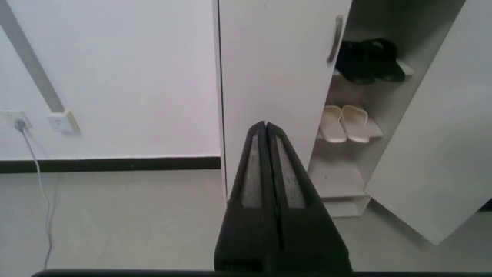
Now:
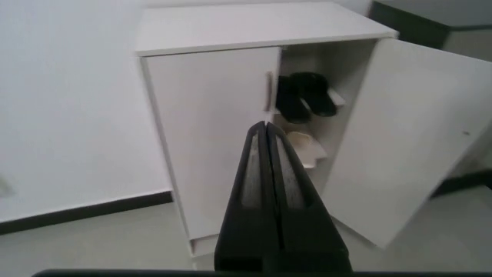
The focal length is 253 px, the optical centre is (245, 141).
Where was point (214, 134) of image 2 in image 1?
[274, 80]
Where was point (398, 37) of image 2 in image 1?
out of view
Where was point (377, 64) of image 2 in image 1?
[464, 20]
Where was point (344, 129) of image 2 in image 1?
[408, 103]
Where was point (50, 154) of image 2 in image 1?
[115, 100]
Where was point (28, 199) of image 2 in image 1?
[91, 142]
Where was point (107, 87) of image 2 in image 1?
[174, 38]
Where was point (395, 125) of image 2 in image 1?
[475, 95]
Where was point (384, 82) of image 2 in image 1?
[469, 42]
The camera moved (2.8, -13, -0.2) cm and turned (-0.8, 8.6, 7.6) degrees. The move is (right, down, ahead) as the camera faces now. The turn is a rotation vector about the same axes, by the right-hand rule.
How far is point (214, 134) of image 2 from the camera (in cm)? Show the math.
Same point in image 1: (274, 80)
Lens distortion: small
With the camera's turn undone = (274, 80) rotated by (0.8, -8.6, -7.6) degrees = (227, 76)
Disparity in y = 76 - 134 = -58 px
Pixels from centre = 76 - 141 = -65 px
Depth = (focal length * move down - pixels from centre * move ahead) / disparity = (253 * (-13) - (-65) * (-0.2)) / (-58) = (-3289 - 13) / (-58) = -3302 / (-58) = 56.9 cm
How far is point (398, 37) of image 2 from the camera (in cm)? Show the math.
Same point in image 1: out of view, so can't triangulate
Estimated depth: about 69.7 cm
